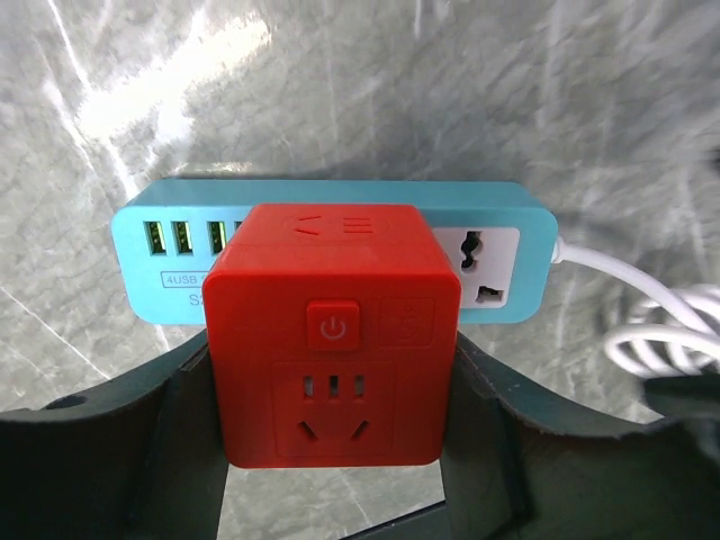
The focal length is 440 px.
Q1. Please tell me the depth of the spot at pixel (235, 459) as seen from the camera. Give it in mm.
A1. The picture puts the spot at pixel (235, 459) at a depth of 117 mm.

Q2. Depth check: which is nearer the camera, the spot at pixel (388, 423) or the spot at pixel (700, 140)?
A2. Of the spot at pixel (700, 140) and the spot at pixel (388, 423), the one nearer the lens is the spot at pixel (388, 423).

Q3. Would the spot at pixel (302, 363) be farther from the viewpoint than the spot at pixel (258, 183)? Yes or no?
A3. no

